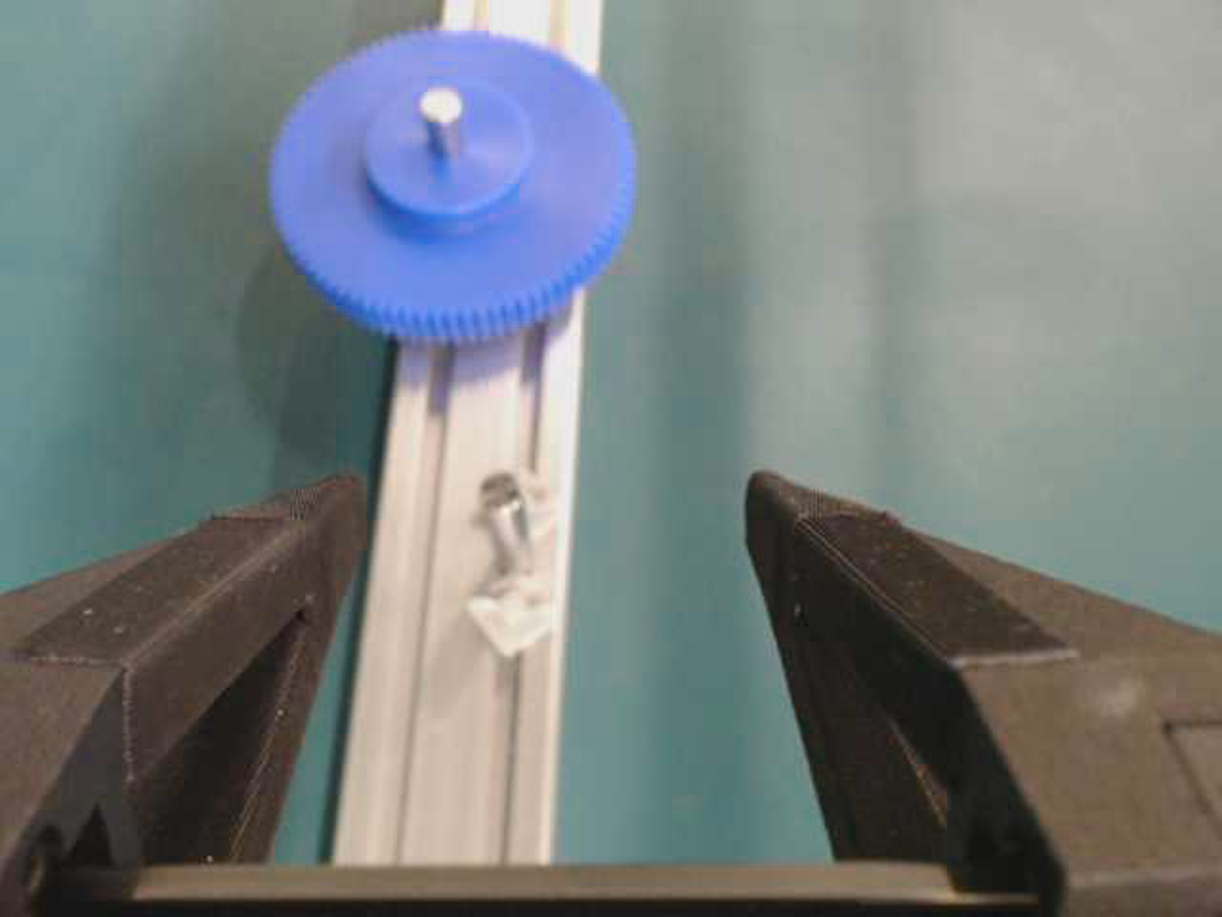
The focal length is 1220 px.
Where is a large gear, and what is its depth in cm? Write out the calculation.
Position in the image: (455, 167)
Edges: (272, 177), (632, 196)
Size in pixels = √((632 − 272)² + (196 − 177)²) = 361 px
True size ≈ 12.3 cm
Distance = focal length × true size ÷ size in pixels = 1220 × 12.3 ÷ 361 = 41.6 cm
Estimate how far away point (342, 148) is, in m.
0.41
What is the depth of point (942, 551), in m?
0.12
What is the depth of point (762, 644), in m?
0.38
